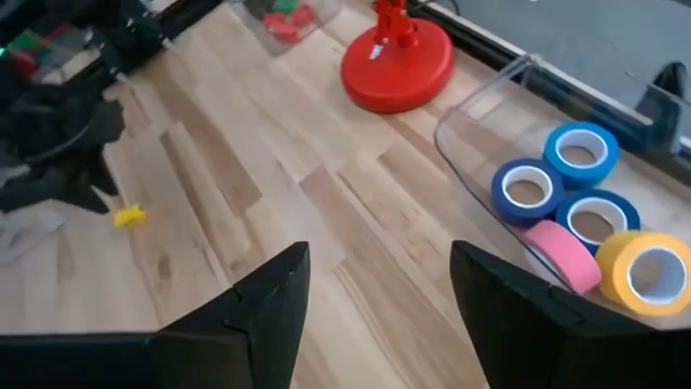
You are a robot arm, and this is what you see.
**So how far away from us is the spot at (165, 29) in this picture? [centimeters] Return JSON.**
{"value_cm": 67.1}

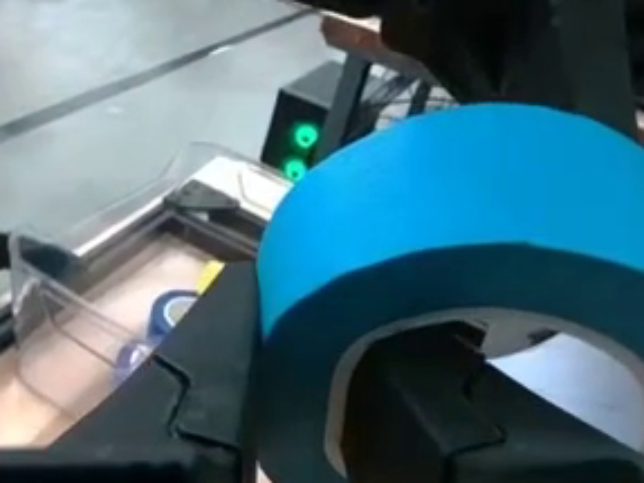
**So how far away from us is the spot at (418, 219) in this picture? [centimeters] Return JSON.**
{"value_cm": 7.3}

